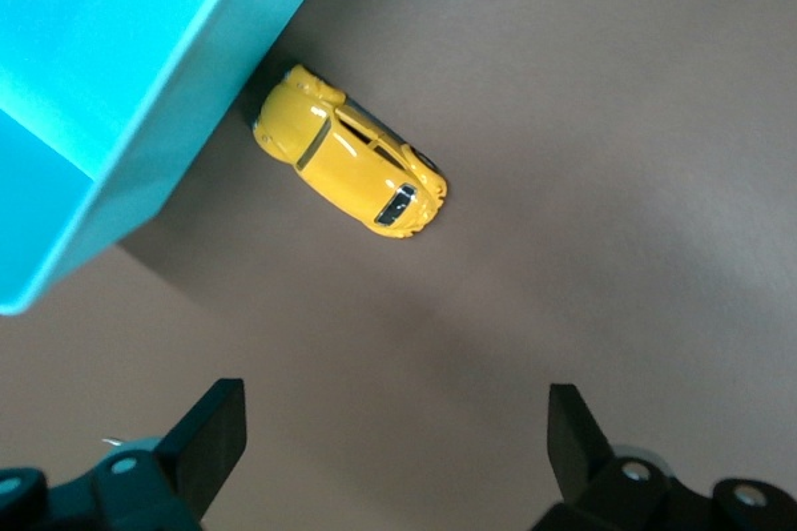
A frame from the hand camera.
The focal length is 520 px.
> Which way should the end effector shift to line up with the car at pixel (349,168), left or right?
With respect to the fingers, the car at pixel (349,168) is located on the left.
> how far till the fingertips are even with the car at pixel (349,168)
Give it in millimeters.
Depth-wise, along the approach, the car at pixel (349,168) lies in front of the fingers by 100mm.
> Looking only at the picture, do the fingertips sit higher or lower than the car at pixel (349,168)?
In the picture, the fingertips appear lower than the car at pixel (349,168).
